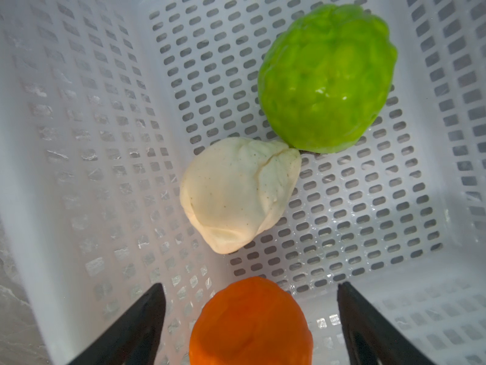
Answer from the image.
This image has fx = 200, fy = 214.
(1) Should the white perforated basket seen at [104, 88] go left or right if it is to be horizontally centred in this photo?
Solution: right
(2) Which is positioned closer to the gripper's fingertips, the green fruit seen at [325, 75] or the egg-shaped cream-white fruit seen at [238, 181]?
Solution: the egg-shaped cream-white fruit
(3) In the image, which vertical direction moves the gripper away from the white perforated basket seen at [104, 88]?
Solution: down
